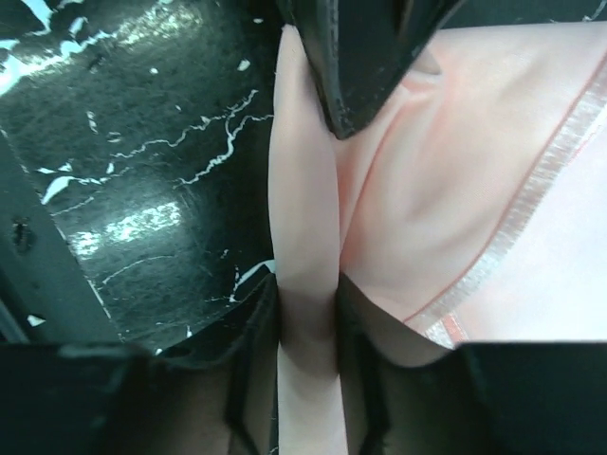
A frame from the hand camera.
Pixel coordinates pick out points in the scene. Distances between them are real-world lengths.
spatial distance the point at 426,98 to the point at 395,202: 3.9 centimetres
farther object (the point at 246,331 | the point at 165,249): the point at 165,249
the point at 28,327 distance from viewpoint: 13.8 centimetres
